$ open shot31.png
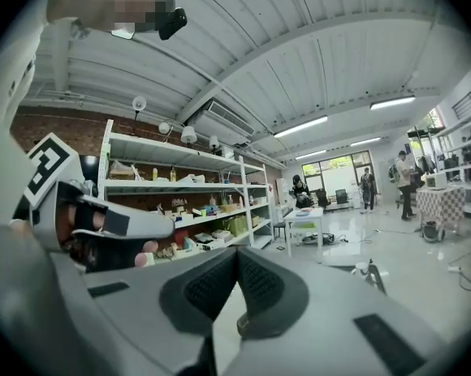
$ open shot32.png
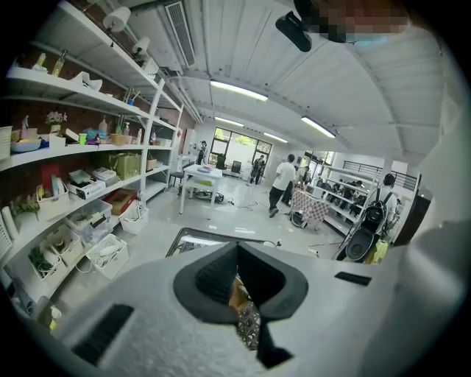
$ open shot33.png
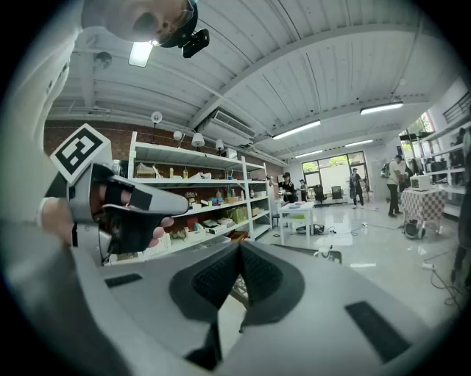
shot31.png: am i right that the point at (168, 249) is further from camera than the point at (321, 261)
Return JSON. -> {"answer": false}
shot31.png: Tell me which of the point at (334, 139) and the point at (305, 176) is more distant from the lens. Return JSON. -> {"answer": "point at (305, 176)"}
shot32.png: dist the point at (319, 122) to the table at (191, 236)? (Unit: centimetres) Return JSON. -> {"answer_cm": 376}
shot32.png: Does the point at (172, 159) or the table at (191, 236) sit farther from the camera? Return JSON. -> {"answer": "point at (172, 159)"}
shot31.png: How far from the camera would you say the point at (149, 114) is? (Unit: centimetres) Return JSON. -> {"answer_cm": 148}
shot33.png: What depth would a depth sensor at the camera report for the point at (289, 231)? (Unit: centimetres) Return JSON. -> {"answer_cm": 272}
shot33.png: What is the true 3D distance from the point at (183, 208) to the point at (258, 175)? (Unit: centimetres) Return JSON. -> {"answer_cm": 407}
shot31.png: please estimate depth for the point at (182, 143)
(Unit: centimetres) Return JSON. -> {"answer_cm": 207}
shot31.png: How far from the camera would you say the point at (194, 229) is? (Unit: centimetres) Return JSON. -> {"answer_cm": 190}
